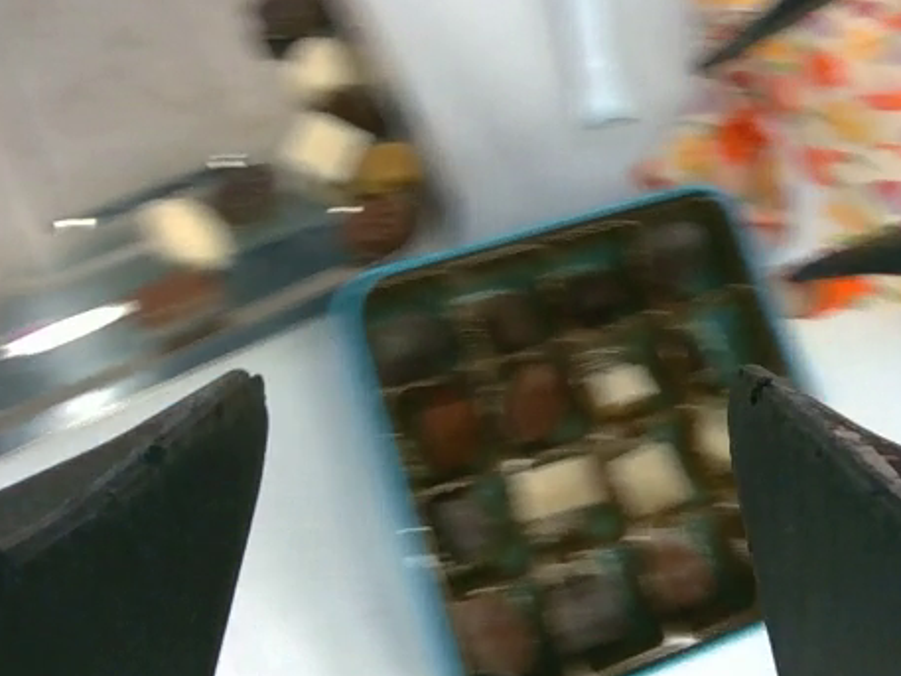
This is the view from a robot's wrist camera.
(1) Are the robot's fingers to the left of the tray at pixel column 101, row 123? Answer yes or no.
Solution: No
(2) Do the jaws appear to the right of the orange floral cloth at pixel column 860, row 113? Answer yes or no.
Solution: No
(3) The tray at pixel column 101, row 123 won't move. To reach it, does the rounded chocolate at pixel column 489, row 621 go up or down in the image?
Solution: up
